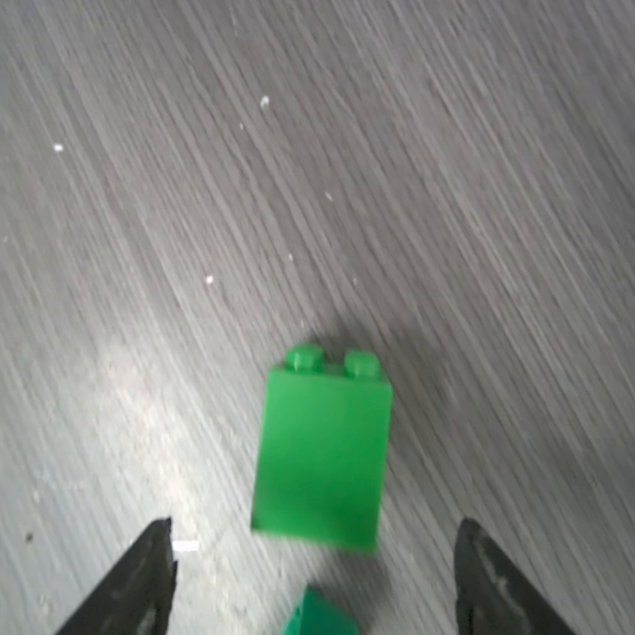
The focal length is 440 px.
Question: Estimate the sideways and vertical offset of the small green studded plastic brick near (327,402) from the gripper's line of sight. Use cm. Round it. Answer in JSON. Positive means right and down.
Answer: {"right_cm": 0, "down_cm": -2}

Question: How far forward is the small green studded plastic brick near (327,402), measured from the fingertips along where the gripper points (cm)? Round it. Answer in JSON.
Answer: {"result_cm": 2}

